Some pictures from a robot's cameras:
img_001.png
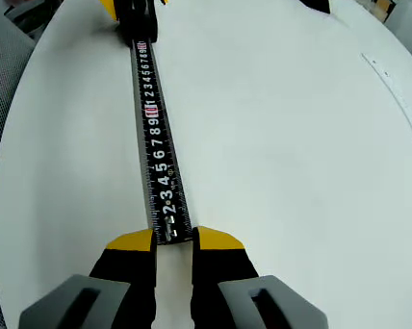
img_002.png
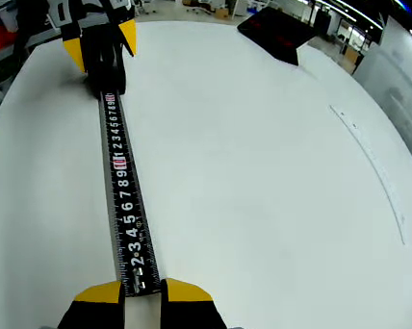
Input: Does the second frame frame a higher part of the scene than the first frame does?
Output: yes
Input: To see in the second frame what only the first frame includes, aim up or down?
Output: down
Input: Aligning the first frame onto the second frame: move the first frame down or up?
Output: down
